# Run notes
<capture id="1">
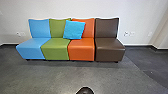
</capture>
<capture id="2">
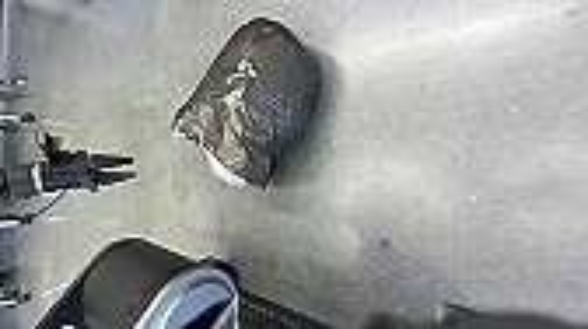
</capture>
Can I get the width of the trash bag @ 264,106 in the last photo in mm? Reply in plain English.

The breadth of the trash bag @ 264,106 in the last photo is about 232 mm.

